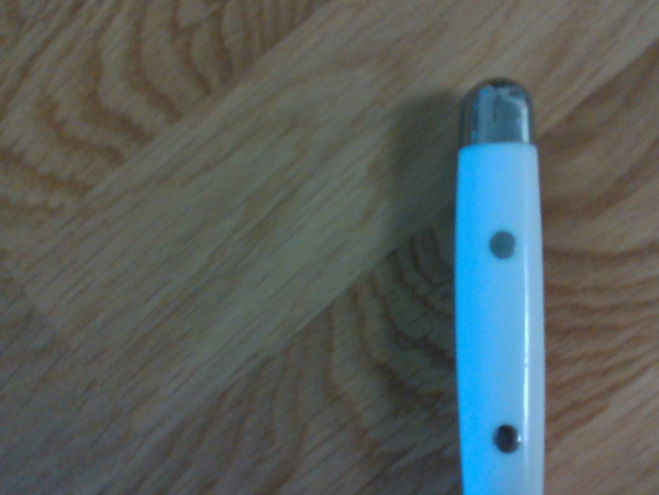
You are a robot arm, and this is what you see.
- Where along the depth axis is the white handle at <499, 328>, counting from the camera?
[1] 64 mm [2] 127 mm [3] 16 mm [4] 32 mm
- 2
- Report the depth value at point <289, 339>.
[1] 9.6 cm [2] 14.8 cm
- 2
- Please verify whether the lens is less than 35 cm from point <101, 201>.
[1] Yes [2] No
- 1
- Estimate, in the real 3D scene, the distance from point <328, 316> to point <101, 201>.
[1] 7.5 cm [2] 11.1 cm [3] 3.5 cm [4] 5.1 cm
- 4
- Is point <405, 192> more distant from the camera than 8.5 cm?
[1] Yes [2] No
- 1
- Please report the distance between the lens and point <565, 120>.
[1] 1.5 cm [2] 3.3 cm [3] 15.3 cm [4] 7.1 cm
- 3
